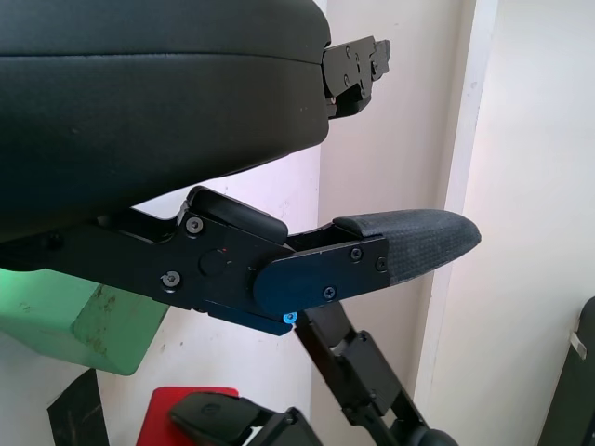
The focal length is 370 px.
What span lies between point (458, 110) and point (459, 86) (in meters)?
0.046

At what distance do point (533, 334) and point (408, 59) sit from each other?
27.83 inches

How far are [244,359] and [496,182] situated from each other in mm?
663

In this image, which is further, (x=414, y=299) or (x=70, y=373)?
(x=414, y=299)

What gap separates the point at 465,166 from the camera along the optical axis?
62.9cm

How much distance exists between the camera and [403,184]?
0.770 meters

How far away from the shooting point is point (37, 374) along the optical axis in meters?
0.164

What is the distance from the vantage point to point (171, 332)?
261 millimetres

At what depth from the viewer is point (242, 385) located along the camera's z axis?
1.296 ft

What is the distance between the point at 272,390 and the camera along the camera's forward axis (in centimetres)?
49.7

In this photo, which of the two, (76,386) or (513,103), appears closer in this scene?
(76,386)

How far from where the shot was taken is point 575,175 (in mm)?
759

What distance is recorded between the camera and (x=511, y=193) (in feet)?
2.573

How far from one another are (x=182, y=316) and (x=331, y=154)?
0.576m

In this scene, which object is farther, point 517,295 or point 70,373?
point 517,295

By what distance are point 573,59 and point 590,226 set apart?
1.153 feet

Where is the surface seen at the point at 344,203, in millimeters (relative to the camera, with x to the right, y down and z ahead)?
(104, -35, 808)

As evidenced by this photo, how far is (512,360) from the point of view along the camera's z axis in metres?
0.899

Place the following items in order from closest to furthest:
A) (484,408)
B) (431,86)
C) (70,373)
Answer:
(70,373), (431,86), (484,408)

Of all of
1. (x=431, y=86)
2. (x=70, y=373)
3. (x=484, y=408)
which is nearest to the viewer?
(x=70, y=373)

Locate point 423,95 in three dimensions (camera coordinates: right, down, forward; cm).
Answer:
(24.9, -24.6, 71.8)

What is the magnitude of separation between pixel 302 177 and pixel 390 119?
303mm

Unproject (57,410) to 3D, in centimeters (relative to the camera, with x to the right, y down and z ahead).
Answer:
(-11.7, 9.3, 17.6)
